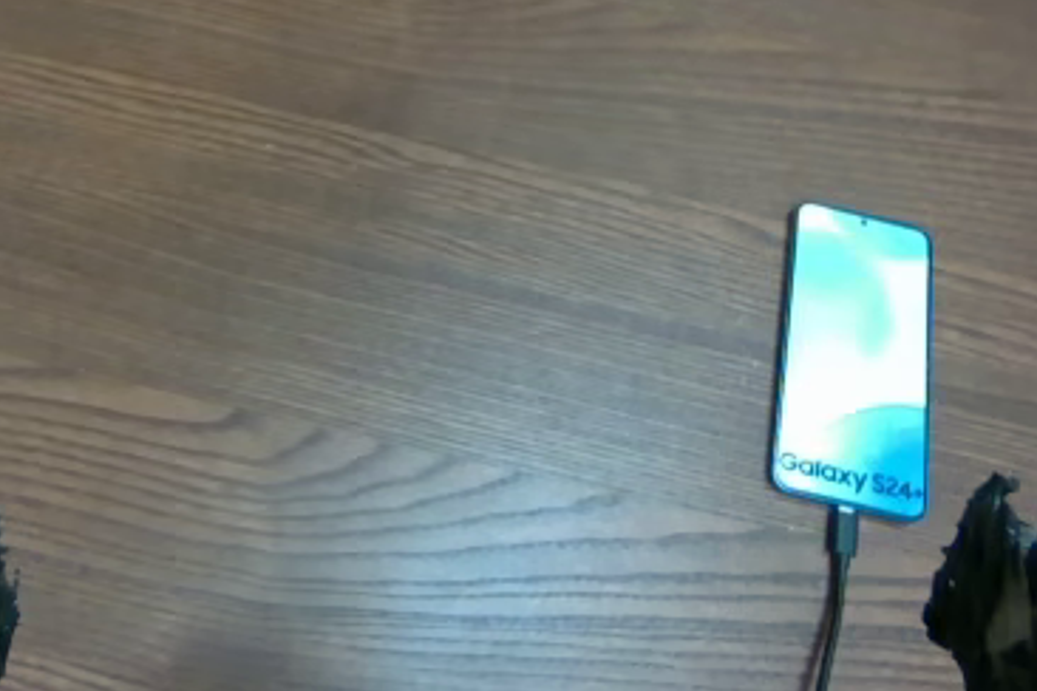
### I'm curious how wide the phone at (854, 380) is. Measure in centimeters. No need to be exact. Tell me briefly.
Maybe 8 cm.

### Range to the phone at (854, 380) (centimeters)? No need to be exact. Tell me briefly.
46 cm, roughly.

